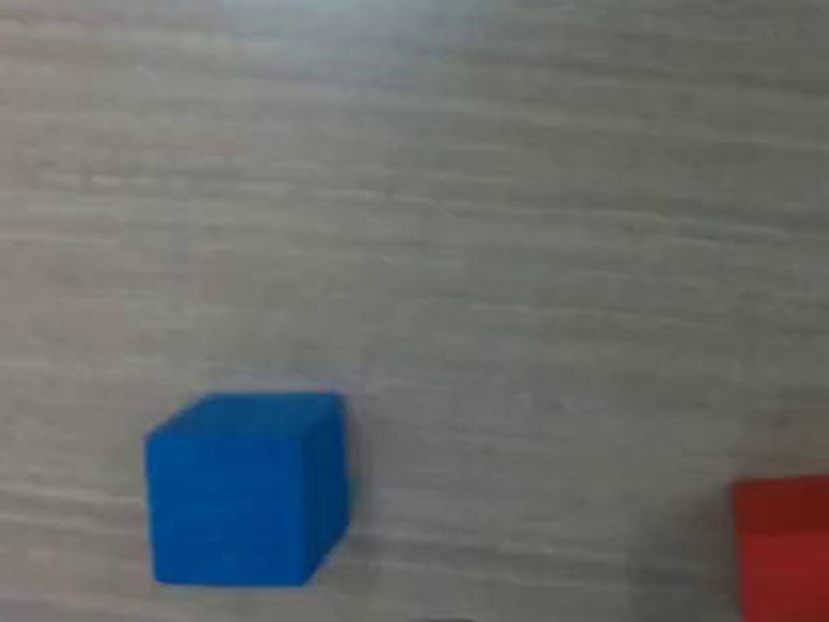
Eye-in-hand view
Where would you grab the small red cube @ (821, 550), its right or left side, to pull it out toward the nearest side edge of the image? right
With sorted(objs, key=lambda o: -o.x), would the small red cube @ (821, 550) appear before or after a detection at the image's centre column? before
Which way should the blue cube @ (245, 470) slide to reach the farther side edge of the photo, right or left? right
